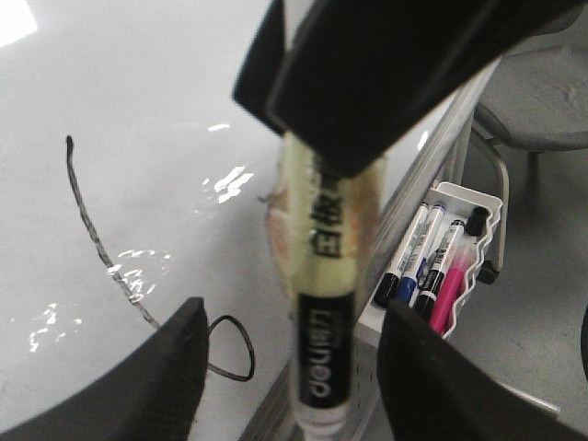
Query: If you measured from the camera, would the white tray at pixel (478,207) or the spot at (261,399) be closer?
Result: The spot at (261,399).
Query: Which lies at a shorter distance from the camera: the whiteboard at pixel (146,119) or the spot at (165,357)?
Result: The spot at (165,357).
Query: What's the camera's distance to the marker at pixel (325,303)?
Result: Approx. 96 mm.
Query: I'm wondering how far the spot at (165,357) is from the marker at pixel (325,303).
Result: Approx. 33 mm.
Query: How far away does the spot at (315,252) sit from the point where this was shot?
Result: Approx. 92 mm.
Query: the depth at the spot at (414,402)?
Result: Approx. 90 mm.
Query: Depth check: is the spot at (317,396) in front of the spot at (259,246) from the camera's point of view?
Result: Yes.
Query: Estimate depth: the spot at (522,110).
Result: Approx. 1186 mm.
